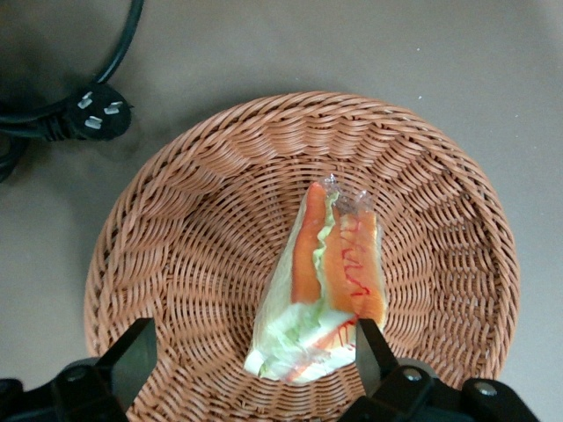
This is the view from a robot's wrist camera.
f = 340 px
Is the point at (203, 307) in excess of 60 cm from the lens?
no

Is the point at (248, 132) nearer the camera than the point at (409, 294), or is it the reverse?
point at (248, 132)

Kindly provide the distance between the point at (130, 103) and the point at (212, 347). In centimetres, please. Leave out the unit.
19.0

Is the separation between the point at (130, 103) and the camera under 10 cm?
no

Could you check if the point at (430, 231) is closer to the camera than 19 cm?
no

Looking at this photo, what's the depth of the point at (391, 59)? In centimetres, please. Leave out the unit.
26.1

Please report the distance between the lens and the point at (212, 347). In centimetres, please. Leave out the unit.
26.1

